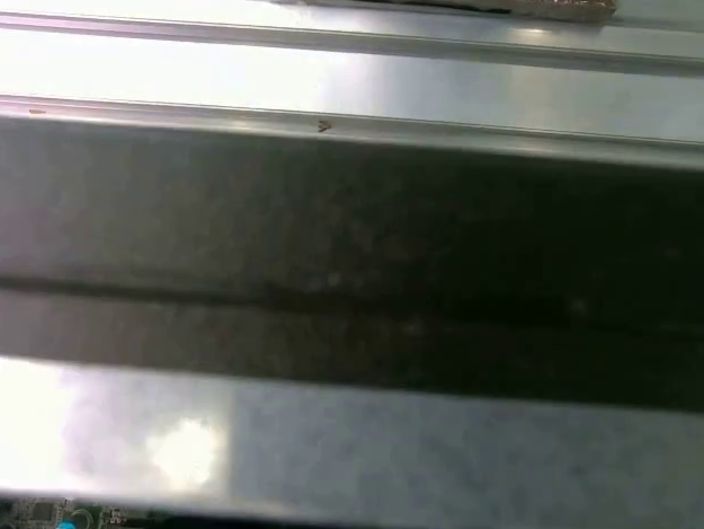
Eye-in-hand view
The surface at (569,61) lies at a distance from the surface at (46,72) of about 24.4 centimetres.
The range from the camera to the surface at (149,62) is 20.7 centimetres.
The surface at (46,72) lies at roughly 20.6 centimetres from the camera.
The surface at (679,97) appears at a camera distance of 20.6 centimetres.
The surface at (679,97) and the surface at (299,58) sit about 17.8 centimetres from each other.
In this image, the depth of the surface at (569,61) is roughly 20.8 centimetres.
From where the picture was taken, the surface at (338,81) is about 20.7 centimetres away.
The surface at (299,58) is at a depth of 20.8 centimetres.
